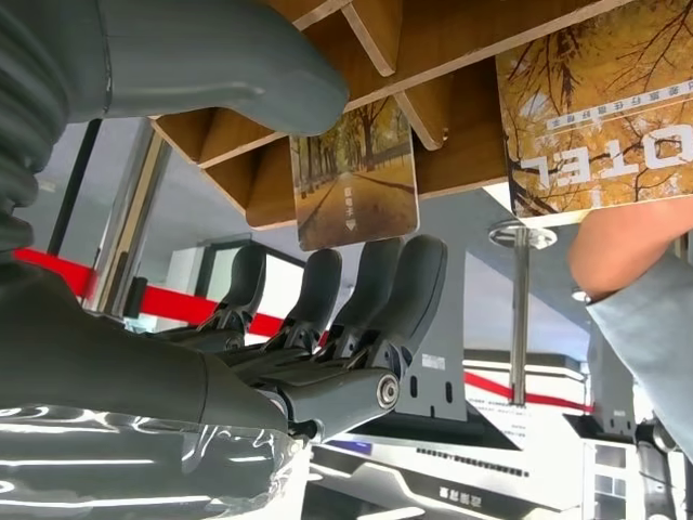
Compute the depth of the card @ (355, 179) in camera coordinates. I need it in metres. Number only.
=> 0.14
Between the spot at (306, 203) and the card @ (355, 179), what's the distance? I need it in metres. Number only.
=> 0.02
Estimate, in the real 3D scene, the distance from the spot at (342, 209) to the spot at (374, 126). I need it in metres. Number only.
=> 0.03
